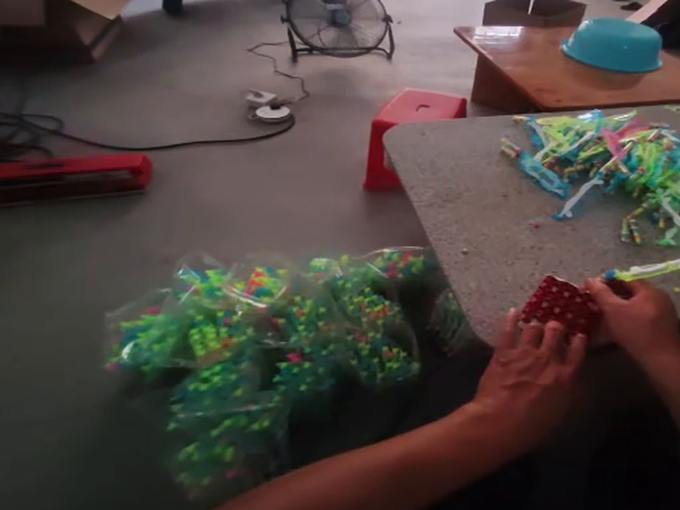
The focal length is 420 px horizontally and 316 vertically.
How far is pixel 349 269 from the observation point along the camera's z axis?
0.959 m

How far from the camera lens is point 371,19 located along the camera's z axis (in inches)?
73.79

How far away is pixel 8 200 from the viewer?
1421 millimetres

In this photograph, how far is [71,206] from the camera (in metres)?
1.438

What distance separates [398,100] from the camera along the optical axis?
122.9cm

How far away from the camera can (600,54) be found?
98.4cm

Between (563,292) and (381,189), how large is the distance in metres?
0.916

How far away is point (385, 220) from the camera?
1.295 metres

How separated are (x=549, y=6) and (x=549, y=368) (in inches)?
74.21

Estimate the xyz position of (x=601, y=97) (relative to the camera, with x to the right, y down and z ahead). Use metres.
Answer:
(0.657, -0.532, 0.882)

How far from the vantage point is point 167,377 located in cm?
90.2

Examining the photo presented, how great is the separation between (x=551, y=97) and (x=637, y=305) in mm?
766

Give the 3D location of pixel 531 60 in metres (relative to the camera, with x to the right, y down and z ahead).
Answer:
(0.511, -0.718, 0.989)

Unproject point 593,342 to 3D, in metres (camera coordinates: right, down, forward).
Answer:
(0.302, 0.149, 0.482)

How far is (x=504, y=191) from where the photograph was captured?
65.3 centimetres
